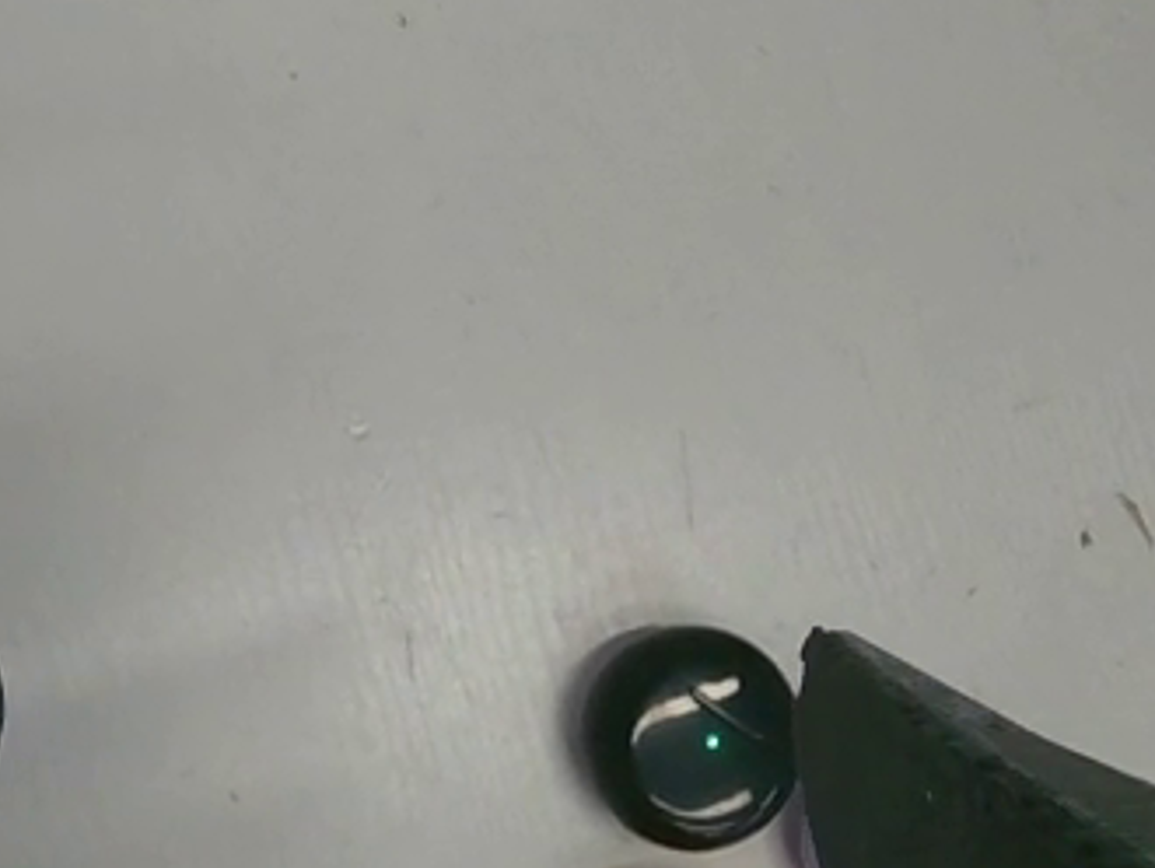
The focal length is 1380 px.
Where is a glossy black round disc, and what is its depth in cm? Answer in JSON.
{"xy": [684, 726], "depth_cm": 29.4}
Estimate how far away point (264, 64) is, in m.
0.31
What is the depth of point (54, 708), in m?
0.29
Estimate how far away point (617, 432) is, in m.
0.32
